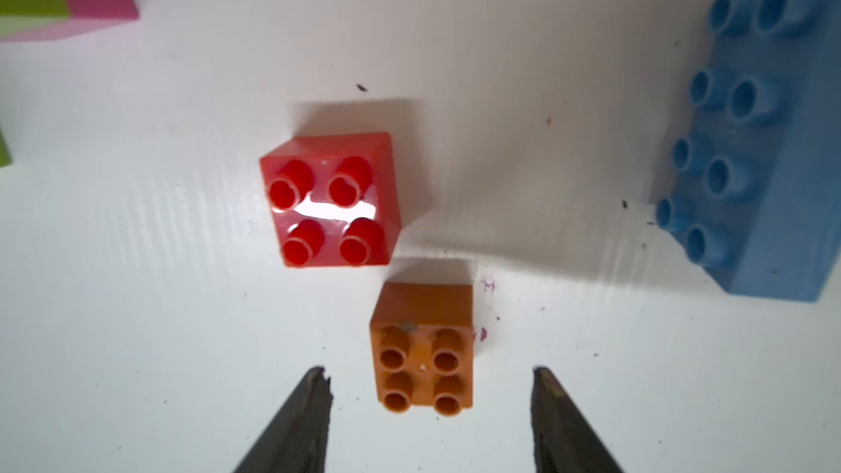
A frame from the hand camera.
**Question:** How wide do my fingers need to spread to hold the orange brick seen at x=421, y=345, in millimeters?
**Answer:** 30 mm

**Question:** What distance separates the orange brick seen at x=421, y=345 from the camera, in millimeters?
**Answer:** 110 mm

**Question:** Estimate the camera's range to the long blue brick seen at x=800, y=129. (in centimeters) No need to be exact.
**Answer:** 7 cm

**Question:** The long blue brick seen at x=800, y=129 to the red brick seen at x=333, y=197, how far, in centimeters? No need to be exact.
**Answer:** 10 cm

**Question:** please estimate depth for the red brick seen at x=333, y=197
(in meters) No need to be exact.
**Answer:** 0.09 m

